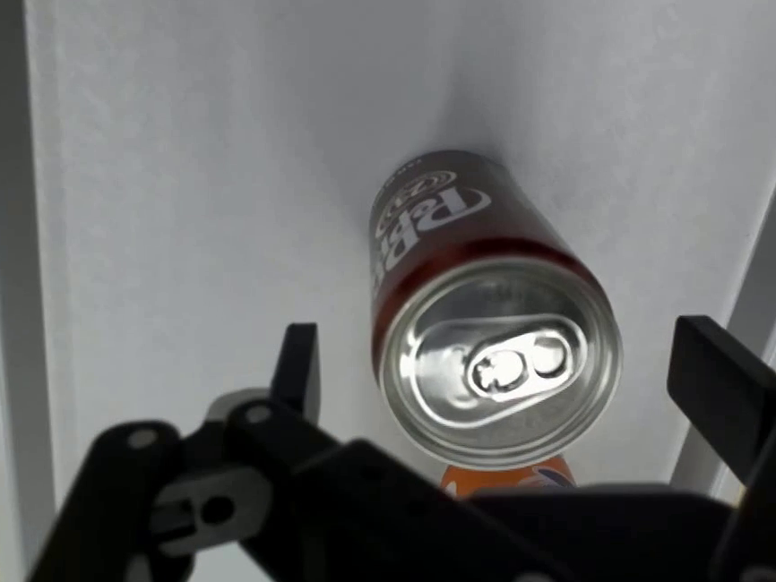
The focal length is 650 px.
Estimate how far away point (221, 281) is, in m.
0.251
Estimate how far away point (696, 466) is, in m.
0.276
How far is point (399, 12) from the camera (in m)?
0.216
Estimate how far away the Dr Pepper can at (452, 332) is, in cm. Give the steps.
Physical size ≈ 5.2 cm
Opposite edges: (382, 390), (562, 242)
Size in the image = sqrt((562 - 382)^2 + (390 - 242)^2) = 233 px
Distance = focal length * physical size / size in the image = 650 * 5.2 / 233 = 14.5 cm
